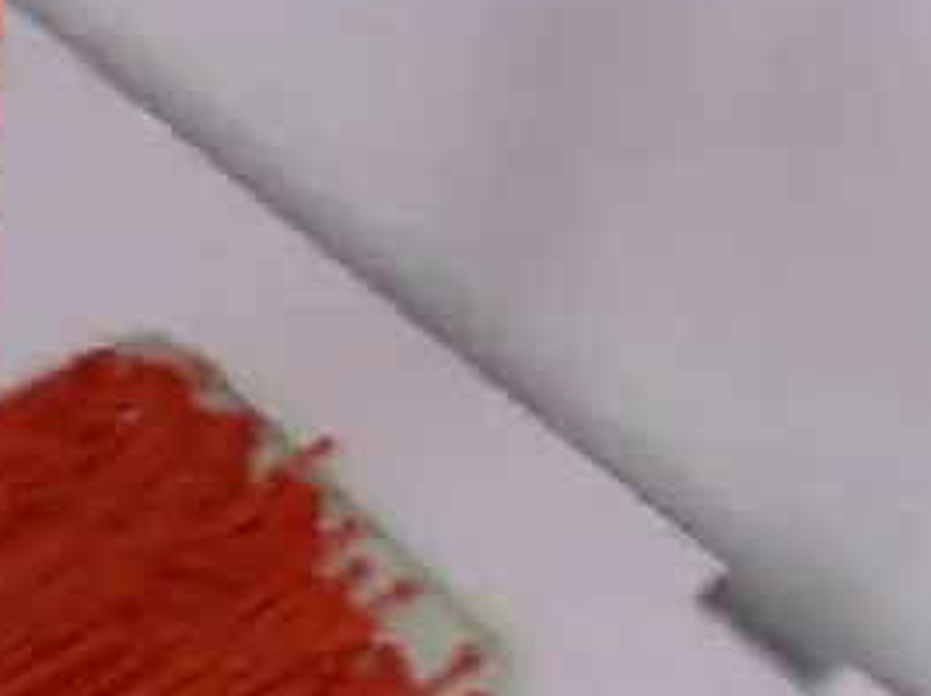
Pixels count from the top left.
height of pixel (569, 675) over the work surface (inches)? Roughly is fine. 0 inches.
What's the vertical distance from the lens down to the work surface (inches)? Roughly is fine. 19 inches.
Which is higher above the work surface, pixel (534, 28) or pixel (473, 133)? Pixel (534, 28).
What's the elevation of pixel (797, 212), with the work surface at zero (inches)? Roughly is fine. 7 inches.
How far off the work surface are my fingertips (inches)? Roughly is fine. 16 inches.
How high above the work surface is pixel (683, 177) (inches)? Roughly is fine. 6 inches.
